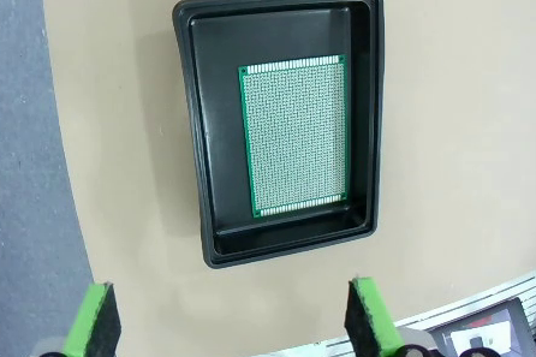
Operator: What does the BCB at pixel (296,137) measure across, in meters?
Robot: 0.080
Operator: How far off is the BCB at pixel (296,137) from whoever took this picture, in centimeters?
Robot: 32.2
